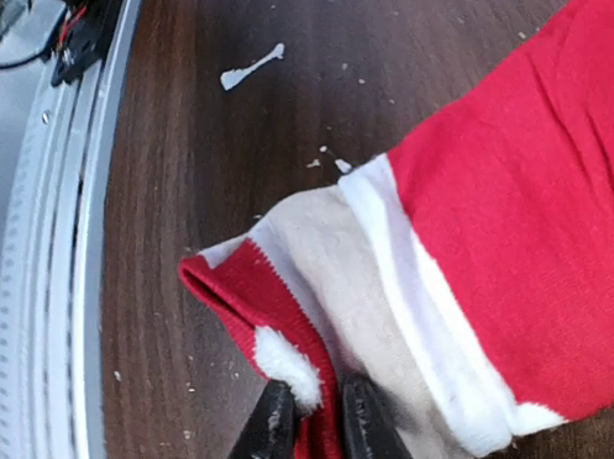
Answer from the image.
Quick sanity check: is the white scrap near column 232, row 78 closer than 3 inches to the end effector tips? Return JSON. -> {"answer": false}
On which side, left or right, of the fingers is the red fabric near column 550, row 186? Return JSON. -> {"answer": "right"}
Tell me the along-axis distance from the gripper's tips to the red fabric near column 550, row 186. (in inches) Return JSON. -> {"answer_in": 0.4}
